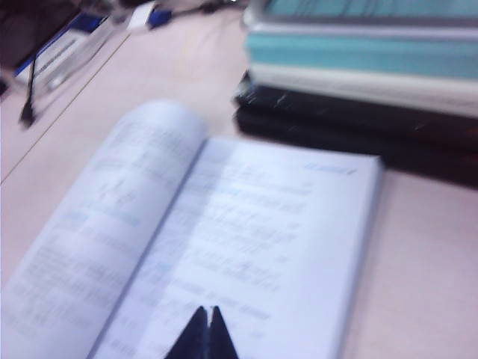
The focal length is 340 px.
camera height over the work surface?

282 millimetres

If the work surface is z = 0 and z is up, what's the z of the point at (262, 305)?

15 millimetres

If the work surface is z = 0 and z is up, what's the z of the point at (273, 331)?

15 millimetres

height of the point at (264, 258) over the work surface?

15 millimetres

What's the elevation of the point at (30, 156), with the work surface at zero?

0 millimetres

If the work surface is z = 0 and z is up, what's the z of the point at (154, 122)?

70 millimetres

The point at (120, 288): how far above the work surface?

32 millimetres

